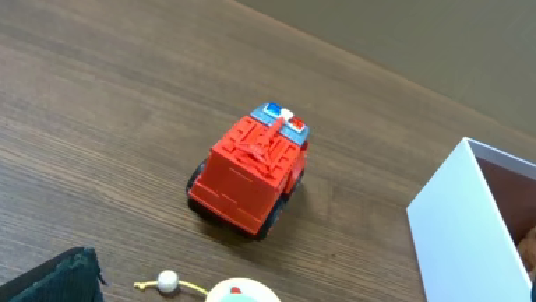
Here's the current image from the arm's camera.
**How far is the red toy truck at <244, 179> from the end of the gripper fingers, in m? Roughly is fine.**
0.18

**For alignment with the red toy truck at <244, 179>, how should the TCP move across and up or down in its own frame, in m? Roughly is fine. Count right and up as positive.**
-0.04, -0.08

